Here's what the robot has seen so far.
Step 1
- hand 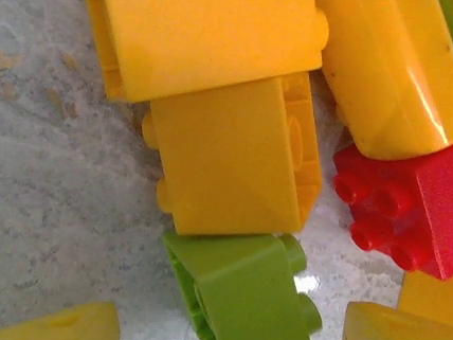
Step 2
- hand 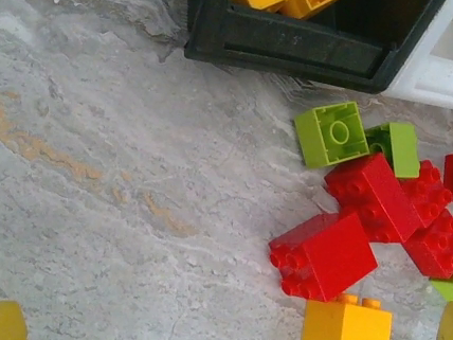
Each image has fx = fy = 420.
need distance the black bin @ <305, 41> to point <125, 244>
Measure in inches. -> 5.1
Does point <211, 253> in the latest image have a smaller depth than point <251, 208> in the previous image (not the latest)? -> no
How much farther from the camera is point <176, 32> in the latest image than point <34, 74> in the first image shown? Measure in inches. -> 5.0
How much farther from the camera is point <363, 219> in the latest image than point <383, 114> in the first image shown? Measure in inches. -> 5.3
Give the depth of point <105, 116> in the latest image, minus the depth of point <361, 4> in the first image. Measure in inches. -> 4.4
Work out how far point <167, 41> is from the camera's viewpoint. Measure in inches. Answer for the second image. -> 8.5
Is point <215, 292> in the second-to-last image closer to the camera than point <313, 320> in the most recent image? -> yes
